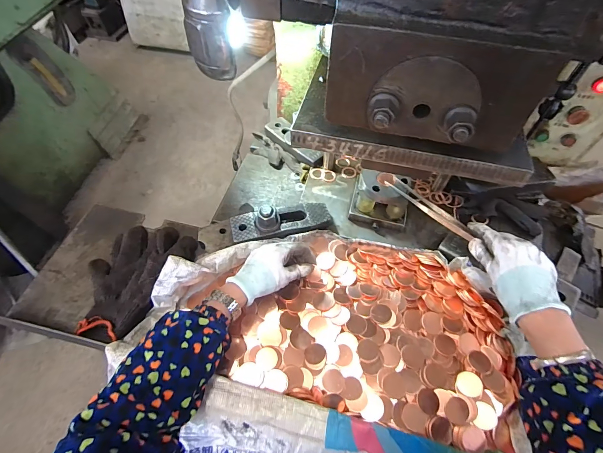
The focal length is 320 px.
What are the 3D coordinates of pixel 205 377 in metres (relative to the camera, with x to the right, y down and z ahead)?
(-0.116, 0.183, 0.389)

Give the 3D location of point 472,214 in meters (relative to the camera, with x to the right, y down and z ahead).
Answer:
(0.332, -0.023, 0.624)

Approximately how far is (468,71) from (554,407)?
1.086ft

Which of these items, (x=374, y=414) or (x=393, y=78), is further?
(x=374, y=414)

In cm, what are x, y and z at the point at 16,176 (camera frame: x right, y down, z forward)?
(-129.2, -22.8, 145.8)

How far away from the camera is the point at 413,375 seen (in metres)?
0.430

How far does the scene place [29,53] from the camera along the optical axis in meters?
1.422

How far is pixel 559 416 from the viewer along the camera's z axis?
0.305m

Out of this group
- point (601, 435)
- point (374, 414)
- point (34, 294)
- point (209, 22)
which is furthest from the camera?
point (34, 294)

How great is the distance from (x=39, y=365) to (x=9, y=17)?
139.1 centimetres

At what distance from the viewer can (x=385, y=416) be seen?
402 millimetres

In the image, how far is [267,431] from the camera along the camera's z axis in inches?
15.56

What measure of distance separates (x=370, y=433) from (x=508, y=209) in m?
0.483

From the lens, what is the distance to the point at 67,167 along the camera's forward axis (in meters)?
1.783

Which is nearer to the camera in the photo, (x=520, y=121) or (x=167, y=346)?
(x=520, y=121)

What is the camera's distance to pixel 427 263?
0.527m

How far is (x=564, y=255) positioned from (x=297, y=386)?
49.8 cm

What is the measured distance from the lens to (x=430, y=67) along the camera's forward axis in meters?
0.304

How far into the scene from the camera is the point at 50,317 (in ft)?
1.654

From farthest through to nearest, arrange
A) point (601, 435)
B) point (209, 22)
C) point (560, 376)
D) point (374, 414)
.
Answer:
point (209, 22) > point (374, 414) > point (560, 376) > point (601, 435)

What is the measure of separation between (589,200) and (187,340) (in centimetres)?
135.3

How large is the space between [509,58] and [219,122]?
200.2cm

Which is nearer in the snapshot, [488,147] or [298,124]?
[488,147]
